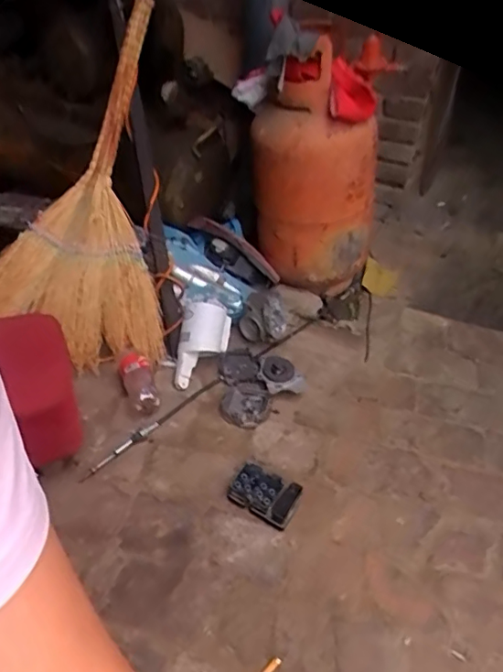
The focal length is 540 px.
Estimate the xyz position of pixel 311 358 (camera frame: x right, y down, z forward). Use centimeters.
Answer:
(14.3, 5.3, 128.6)

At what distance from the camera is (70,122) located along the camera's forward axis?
1296 mm

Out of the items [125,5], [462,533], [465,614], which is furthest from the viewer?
[125,5]

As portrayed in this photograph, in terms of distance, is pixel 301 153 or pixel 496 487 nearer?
pixel 496 487

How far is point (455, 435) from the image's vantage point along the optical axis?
3.869 ft

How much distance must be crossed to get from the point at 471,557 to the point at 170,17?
141.0 centimetres

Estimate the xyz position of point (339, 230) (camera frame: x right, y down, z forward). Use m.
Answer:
(0.223, -0.266, 1.359)

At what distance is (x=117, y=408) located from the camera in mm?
1174

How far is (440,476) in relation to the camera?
1.05m

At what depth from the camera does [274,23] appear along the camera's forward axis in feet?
4.13

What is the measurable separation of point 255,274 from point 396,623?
0.82 meters

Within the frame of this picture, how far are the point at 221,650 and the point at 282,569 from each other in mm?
159

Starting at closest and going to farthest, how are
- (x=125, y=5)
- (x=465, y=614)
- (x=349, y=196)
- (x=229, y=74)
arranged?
(x=465, y=614), (x=125, y=5), (x=349, y=196), (x=229, y=74)

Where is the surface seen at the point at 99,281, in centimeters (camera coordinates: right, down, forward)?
(-34.9, -12.5, 123.6)

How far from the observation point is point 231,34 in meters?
1.55

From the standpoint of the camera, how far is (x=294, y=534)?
96.9 cm

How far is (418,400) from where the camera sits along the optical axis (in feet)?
4.02

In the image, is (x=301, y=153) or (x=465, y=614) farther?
(x=301, y=153)

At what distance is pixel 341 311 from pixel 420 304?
29.3cm

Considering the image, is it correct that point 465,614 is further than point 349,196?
No

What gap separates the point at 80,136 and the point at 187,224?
1.071 ft

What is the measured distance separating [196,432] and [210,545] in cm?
27.1

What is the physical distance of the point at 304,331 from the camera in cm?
136.4
